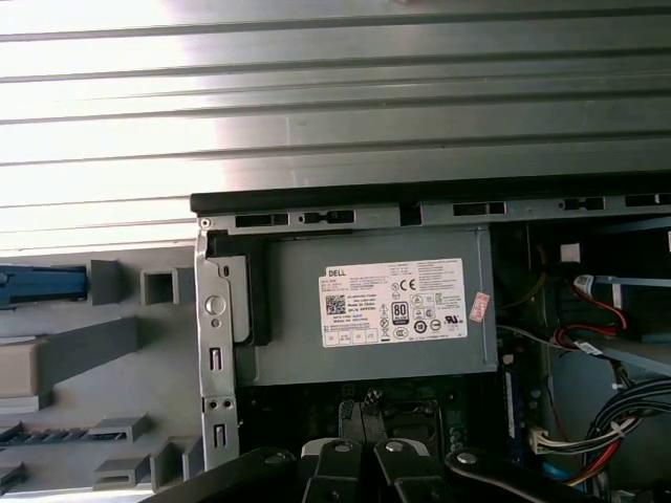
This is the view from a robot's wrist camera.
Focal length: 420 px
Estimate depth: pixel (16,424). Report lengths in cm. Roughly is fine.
36 cm
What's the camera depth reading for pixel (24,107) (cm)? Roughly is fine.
38 cm
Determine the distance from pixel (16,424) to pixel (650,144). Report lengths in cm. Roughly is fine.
63 cm
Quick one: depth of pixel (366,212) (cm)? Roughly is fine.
21 cm
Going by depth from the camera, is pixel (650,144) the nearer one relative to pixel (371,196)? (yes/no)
No
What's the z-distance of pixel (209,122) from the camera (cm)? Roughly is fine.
38 cm
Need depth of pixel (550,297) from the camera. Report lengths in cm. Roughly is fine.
36 cm
